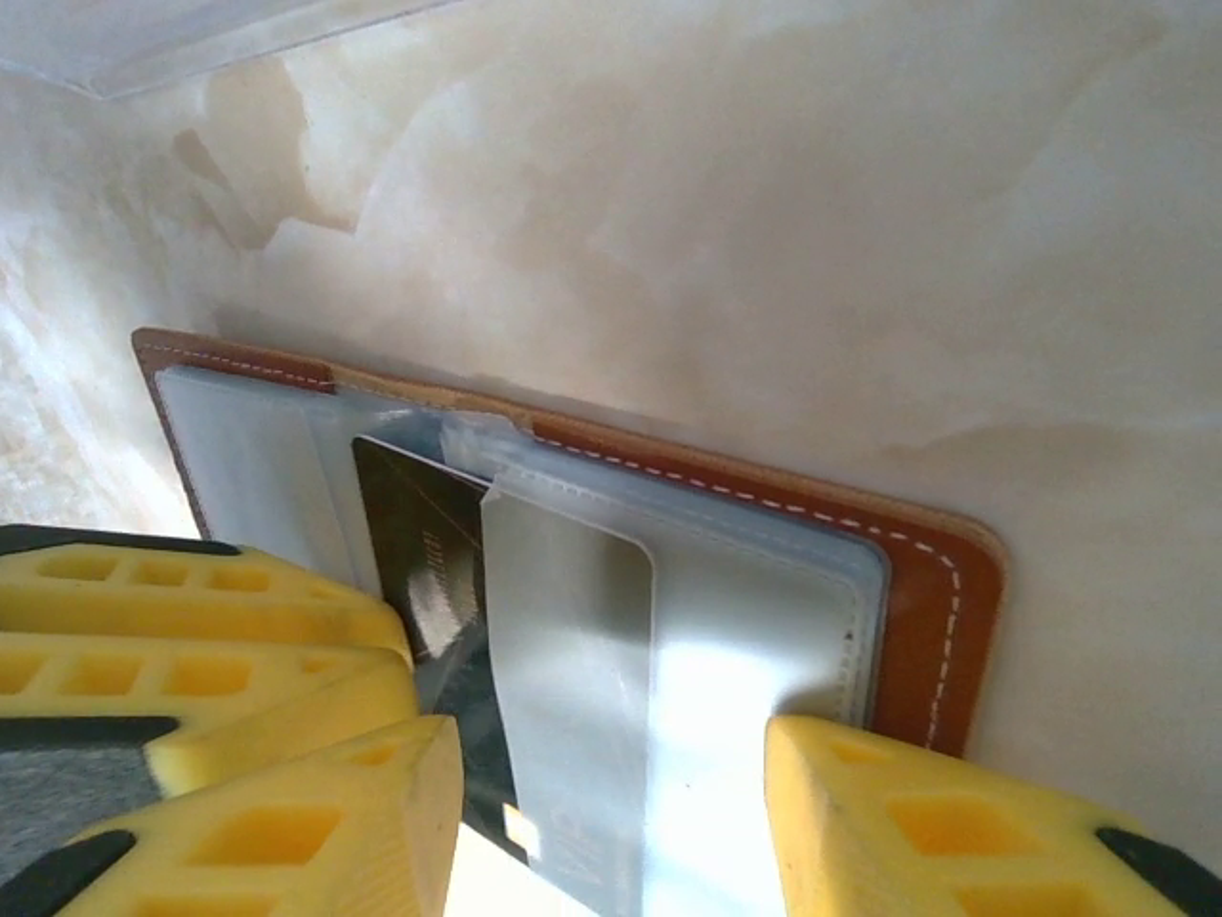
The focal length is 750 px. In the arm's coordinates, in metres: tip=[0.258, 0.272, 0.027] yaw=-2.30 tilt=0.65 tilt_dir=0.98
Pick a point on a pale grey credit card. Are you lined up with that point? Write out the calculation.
Pale grey credit card: at (564, 707)
Spot straight below the gripper: (657, 704)
Error right in the picture ≈ -0.015 m
Error up in the picture ≈ -0.011 m
Picture right, in the arm's axes = (cos(yaw), sin(yaw)) = (cos(-2.30), sin(-2.30)) = (-0.666, -0.746)
Picture up, in the arm's axes = (-sin(yaw), cos(yaw)) = (0.746, -0.666)
Move = error right × picture right + error up × picture up = -0.015 × (-0.666, -0.746) + (-0.011) × (0.746, -0.666) = (0.002, 0.019) m
Target = tip + move = (0.258, 0.272) + (0.002, 0.019) = (0.260, 0.291) m
Distance to move = √(0.002² + 0.019²) = 0.019 m
Lined up (within 0.02 m)? 0.019 < 0.02, so yes
